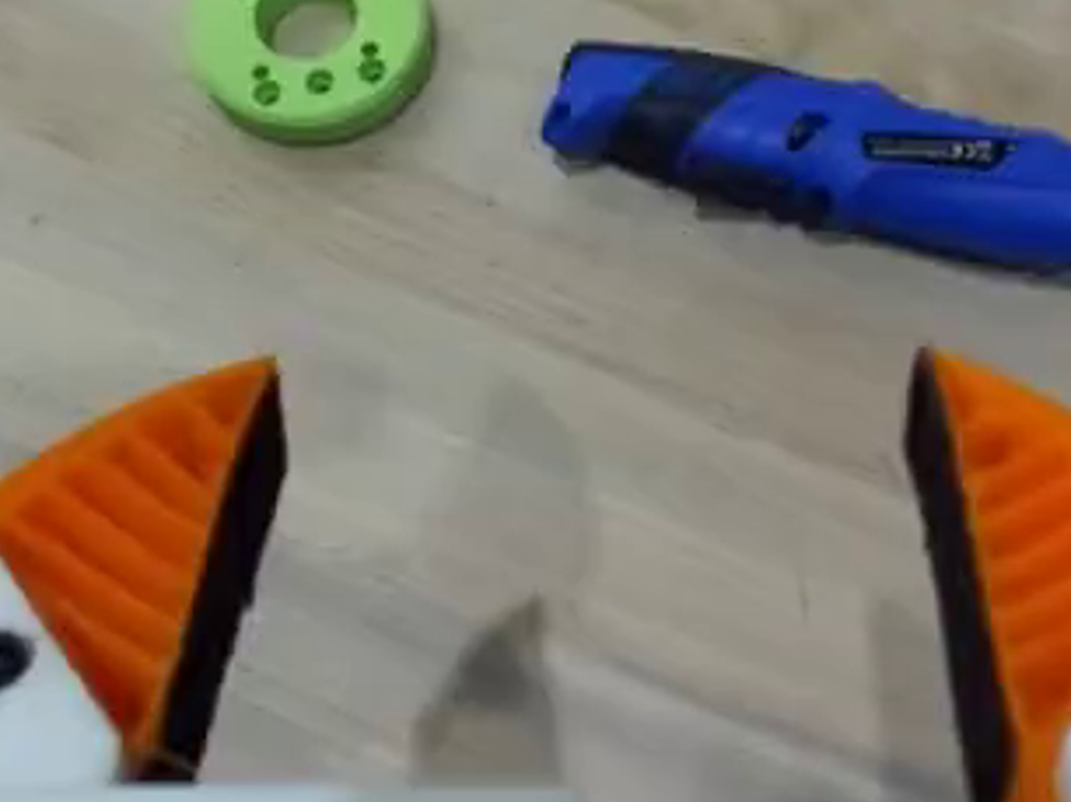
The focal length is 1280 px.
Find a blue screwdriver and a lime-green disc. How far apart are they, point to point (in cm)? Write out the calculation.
Blue screwdriver: at (796, 145), depth ~ 43.1 cm
Lime-green disc: at (320, 99), depth ~ 45.9 cm
Gap across the image ~ 16.7 cm
Depth gap = 45.9 - 43.1 = 2.8 cm
Distance = sqrt(gap across the image**2 + depth gap**2) = sqrt(16.7**2 + 2.8**2) = 16.9 cm
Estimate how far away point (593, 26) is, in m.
0.491
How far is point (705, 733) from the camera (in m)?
0.408
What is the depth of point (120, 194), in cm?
47.0
